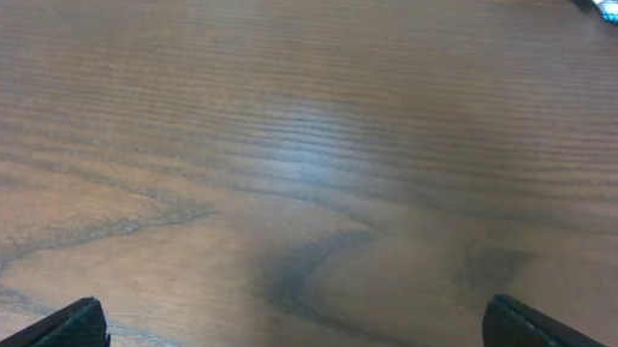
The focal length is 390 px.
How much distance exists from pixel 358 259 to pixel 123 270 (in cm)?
11.0

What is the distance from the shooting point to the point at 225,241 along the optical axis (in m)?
0.184

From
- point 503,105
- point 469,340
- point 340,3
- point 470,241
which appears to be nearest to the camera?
point 469,340

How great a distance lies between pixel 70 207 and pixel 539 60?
0.284 metres

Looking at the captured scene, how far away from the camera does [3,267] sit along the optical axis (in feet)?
0.561

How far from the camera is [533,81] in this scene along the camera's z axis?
0.802 feet

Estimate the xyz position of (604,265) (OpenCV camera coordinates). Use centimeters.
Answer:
(14.3, 4.5, 19.4)

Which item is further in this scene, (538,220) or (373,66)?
(373,66)

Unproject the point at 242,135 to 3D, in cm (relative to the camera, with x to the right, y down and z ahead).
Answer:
(-3.7, -2.1, 21.2)

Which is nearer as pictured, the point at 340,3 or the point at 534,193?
the point at 534,193

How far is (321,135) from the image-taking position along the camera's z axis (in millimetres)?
216

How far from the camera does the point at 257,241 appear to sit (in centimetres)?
18.6

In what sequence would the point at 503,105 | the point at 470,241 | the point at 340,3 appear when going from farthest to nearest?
the point at 340,3
the point at 503,105
the point at 470,241

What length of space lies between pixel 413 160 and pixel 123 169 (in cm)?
15.3

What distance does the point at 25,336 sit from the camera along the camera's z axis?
0.068m

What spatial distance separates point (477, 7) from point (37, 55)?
283 millimetres

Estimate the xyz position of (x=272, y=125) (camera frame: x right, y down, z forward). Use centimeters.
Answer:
(-2.1, -2.7, 21.6)

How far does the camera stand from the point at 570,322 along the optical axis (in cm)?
18.0

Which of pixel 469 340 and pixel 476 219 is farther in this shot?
pixel 476 219

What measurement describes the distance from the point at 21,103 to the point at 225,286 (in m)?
0.158

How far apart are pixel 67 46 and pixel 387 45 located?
19.8 centimetres

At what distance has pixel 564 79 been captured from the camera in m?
0.247

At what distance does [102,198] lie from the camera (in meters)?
0.189
